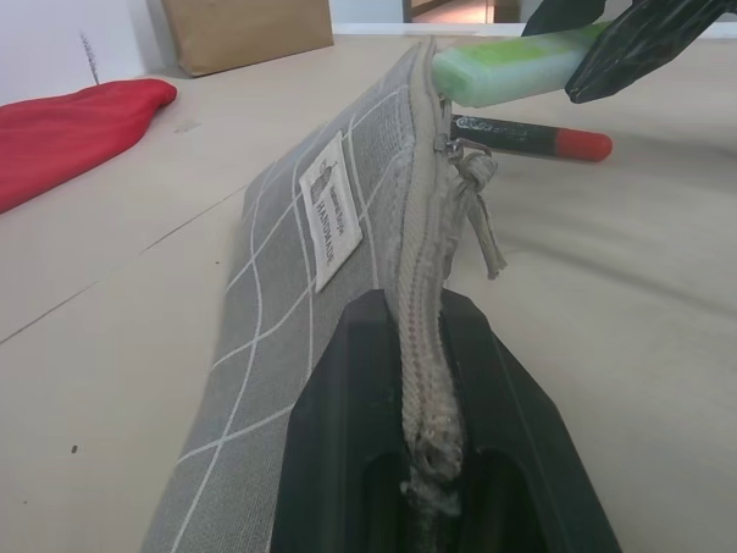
(1) What's the 3D distance pixel [456, 93] to pixel [42, 143]? In mm, please. Digits only.
Solution: 364
(2) Is the distance from the camera to pixel [349, 126] greater than the distance to pixel [10, 368]?
Solution: no
(3) Could you estimate how far pixel [456, 93] is from the camera? In mm, please. Digits only.
Solution: 159
(4) How much distance separates the camera from pixel [493, 383]? In mm, please. Digits only.
Solution: 64
(5) How far off is pixel [16, 175] from whoever took this picture? In mm, please. Digits only.
Solution: 338
